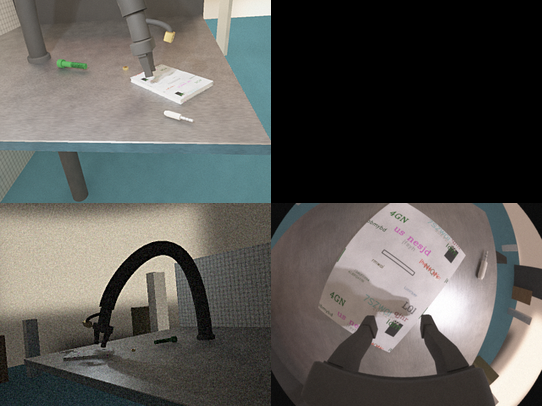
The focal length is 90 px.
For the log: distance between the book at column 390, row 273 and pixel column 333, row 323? Looks like 12.4 centimeters.
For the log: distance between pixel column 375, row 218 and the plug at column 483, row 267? Looks like 19.3 centimeters.
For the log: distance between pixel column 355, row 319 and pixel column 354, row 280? Looks like 5.0 centimeters.
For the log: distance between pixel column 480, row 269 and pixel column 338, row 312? Looks like 24.7 centimeters.
